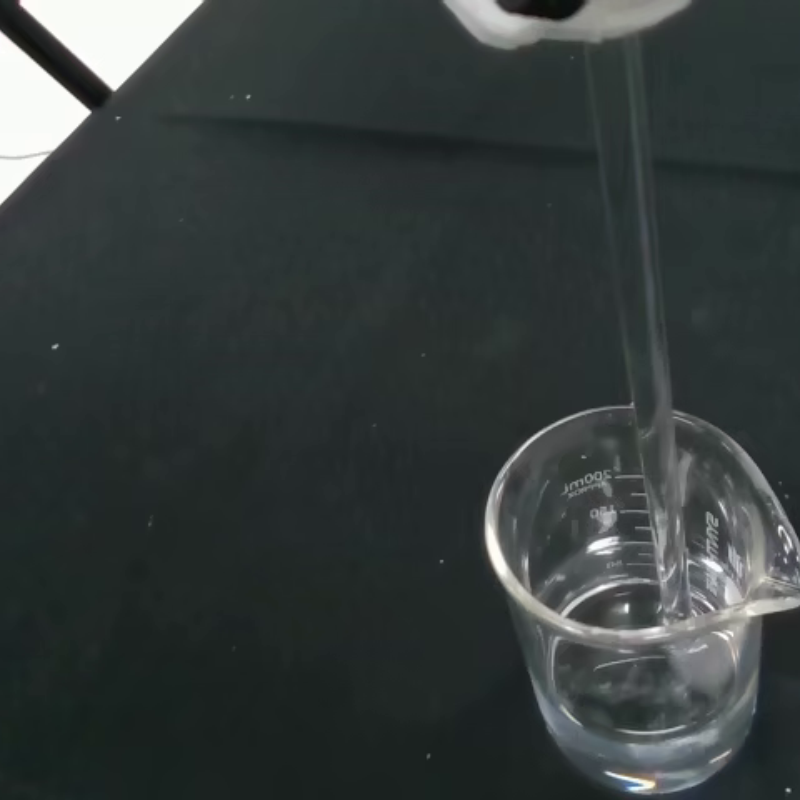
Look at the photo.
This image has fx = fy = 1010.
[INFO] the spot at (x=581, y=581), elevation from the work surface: 33 millimetres.
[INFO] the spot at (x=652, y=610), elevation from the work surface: 16 millimetres.
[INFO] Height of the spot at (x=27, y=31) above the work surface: 41 millimetres.
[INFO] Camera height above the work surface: 308 millimetres.
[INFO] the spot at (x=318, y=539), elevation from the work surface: 0 millimetres.
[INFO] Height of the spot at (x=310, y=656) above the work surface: 0 millimetres.
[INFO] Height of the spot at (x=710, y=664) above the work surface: 68 millimetres.
